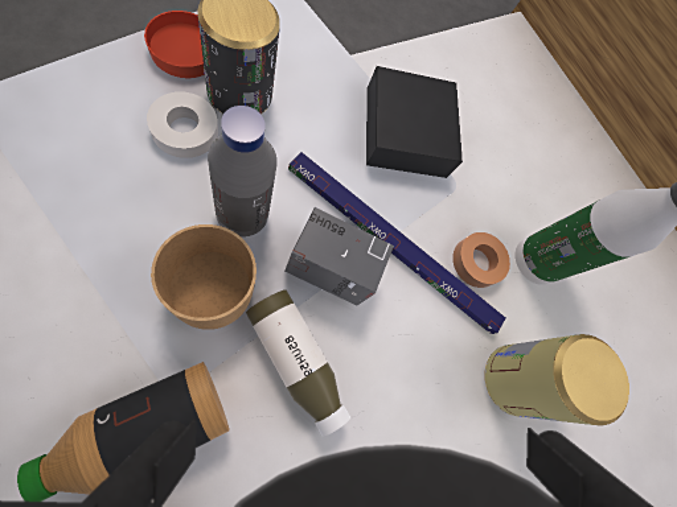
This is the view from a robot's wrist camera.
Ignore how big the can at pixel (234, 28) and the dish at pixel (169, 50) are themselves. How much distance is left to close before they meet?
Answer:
around 0.005 metres
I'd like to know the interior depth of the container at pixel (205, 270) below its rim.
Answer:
around 0.065 metres
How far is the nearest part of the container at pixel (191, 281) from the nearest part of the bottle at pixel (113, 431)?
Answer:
around 0.030 metres
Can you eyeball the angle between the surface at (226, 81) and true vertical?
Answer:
around 0°
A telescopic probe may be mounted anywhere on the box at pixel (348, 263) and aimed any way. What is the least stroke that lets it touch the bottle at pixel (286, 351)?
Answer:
around 0.023 metres
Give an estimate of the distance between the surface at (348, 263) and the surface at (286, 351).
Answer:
around 0.096 metres
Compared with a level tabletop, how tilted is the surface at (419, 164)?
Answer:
around 90°
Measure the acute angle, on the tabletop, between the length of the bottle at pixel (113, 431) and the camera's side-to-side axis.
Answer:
around 26°
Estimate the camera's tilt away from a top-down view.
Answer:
around 22°
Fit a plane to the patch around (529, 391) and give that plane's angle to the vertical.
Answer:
around 0°
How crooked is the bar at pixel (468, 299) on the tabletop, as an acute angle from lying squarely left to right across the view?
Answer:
around 37°
